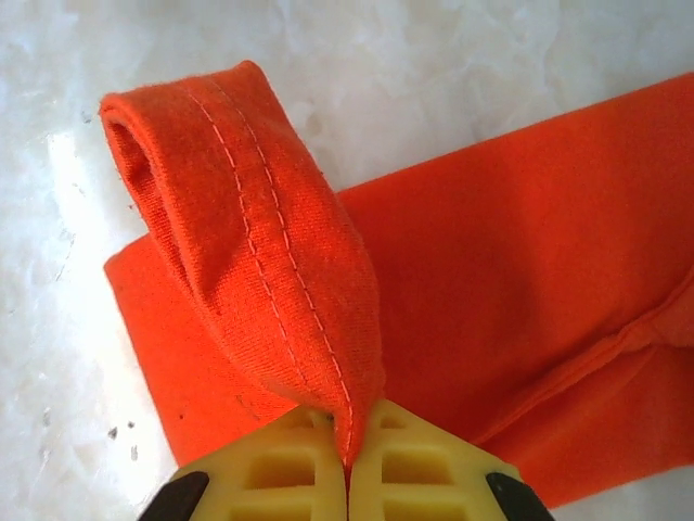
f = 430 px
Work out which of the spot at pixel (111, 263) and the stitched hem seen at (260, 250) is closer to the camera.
the stitched hem seen at (260, 250)
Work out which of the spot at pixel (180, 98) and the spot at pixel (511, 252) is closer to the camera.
the spot at pixel (180, 98)
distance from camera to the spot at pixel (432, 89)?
19.6 cm
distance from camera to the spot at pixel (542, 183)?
19.0 cm
